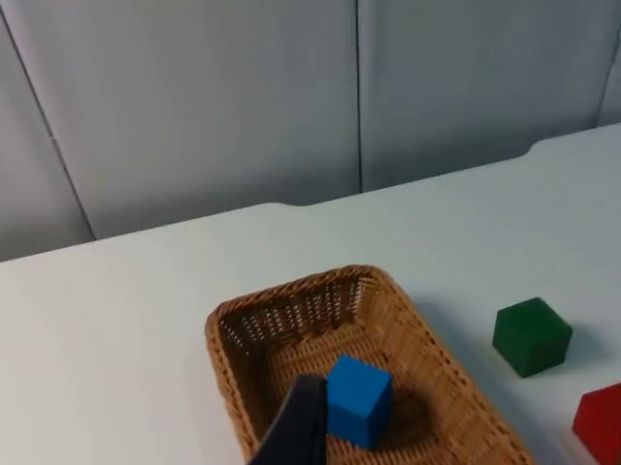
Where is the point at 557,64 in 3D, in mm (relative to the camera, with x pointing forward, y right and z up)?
(890, 361, 266)

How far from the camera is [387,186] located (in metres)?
0.946

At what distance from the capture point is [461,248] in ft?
2.413

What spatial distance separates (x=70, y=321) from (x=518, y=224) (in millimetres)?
557

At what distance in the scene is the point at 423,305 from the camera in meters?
0.662

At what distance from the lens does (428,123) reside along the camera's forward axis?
89.4 centimetres

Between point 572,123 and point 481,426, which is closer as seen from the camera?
point 481,426

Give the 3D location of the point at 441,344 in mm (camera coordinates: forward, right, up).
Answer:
(530, 113, -90)

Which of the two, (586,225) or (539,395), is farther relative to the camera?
(586,225)

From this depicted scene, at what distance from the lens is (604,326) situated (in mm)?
622

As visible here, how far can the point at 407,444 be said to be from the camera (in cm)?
51.9

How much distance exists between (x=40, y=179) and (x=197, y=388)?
0.384 metres

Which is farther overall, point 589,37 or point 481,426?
point 589,37

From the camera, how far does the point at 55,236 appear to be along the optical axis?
33.19 inches

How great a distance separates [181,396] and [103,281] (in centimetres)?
21.9

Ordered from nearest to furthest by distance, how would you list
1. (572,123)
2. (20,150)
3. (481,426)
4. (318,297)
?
(481,426)
(318,297)
(20,150)
(572,123)

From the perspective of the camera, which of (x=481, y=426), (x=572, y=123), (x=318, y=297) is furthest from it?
(x=572, y=123)

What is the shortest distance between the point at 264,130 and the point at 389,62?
0.194 m

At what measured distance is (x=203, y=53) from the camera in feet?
2.428

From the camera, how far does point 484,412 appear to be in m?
0.475

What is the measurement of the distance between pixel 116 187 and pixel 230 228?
0.169m

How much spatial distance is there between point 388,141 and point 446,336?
369 millimetres

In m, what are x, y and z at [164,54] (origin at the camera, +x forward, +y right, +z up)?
(0.728, -0.182, 0.230)
